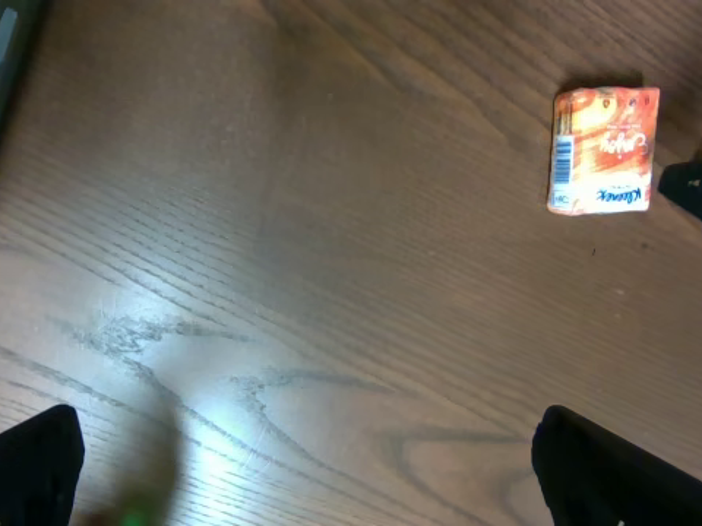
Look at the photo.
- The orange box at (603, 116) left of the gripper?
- no
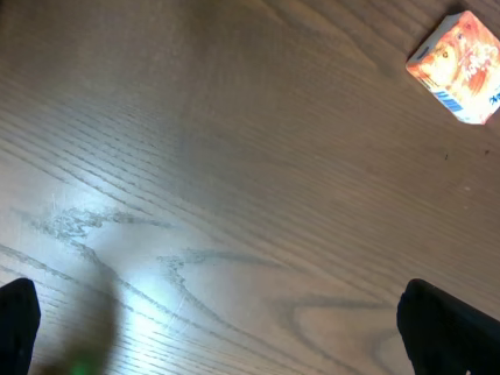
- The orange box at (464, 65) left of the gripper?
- no
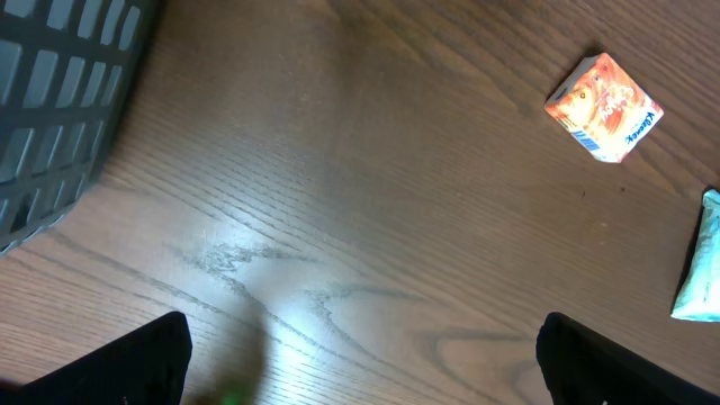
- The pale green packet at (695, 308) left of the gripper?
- no
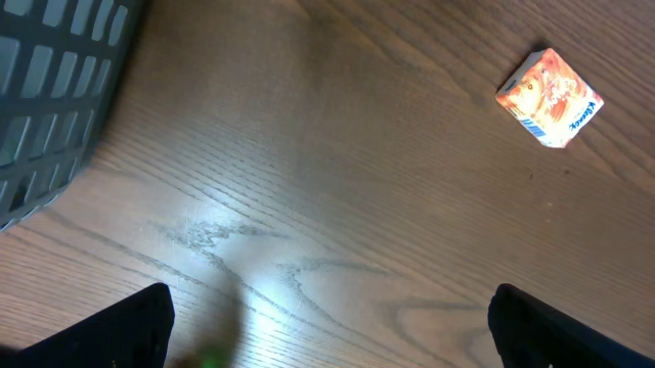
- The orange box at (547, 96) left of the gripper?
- no
